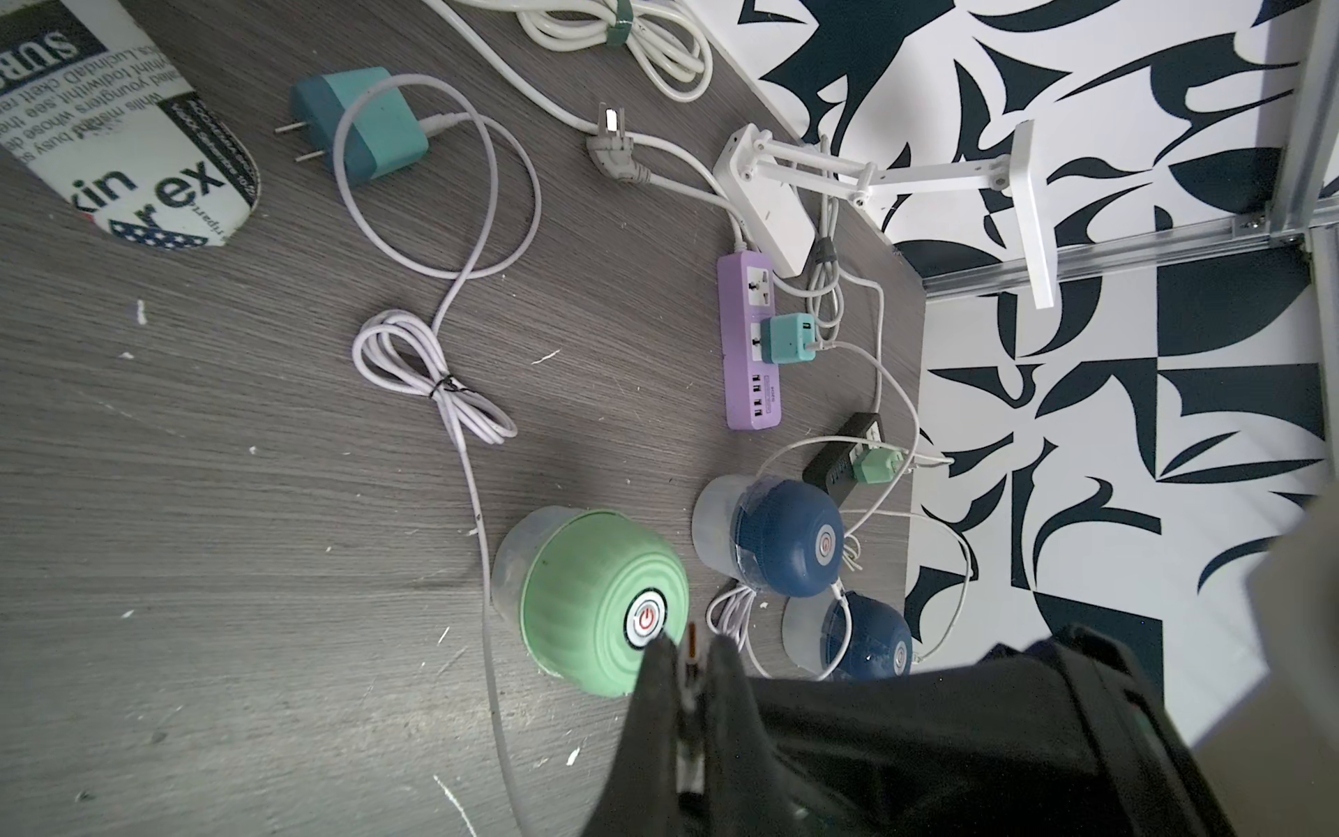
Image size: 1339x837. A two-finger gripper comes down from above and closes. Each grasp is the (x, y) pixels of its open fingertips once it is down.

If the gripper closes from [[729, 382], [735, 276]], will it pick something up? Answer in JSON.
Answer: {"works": false, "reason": "misses"}

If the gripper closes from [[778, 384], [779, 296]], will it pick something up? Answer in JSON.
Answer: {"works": true}

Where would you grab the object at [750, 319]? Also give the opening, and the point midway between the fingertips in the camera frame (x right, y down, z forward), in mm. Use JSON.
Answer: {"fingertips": [[782, 389], [785, 290]], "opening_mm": 87, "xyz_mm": [95, -55, 433]}

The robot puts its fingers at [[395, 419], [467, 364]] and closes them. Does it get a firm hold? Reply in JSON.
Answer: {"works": true}

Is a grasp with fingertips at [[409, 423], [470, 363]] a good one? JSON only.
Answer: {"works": true}

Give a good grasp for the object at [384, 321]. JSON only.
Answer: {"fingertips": [[400, 421], [462, 361]]}

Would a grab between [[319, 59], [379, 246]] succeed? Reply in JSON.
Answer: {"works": true}

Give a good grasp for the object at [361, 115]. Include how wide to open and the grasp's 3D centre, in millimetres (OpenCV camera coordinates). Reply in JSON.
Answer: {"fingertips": [[262, 85], [432, 188]], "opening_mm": 77, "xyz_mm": [-171, -128, 245]}

